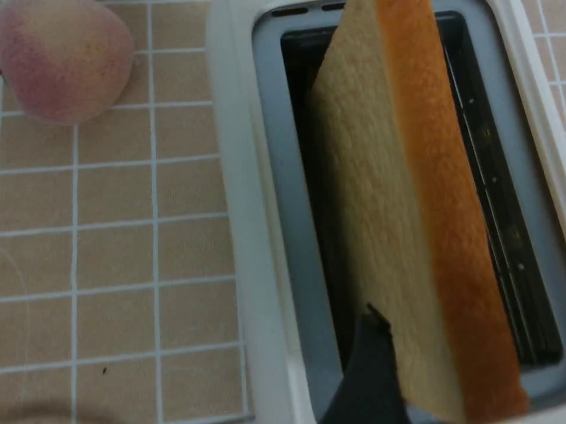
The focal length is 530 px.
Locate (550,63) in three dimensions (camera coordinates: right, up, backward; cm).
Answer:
(20.9, 11.7, -40.8)

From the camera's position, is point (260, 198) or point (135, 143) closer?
point (260, 198)

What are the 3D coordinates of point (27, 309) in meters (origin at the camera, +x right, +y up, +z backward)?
(-0.147, -0.057, -0.319)

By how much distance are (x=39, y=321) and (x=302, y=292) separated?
211 mm

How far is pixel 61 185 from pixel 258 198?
0.706 ft

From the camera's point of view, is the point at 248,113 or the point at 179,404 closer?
the point at 248,113

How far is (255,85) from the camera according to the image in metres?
0.181

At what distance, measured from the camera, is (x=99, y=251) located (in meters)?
0.331

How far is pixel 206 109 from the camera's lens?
14.36 inches

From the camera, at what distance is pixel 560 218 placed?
176 millimetres

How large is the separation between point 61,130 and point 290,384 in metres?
0.265

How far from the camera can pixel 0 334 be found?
0.314m

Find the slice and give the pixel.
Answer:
[401, 206]

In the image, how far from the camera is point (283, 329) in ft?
0.516

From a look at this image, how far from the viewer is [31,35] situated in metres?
0.280

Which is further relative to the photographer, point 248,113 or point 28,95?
point 28,95

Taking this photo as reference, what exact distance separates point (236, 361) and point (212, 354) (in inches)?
0.59

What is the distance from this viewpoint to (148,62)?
1.213ft
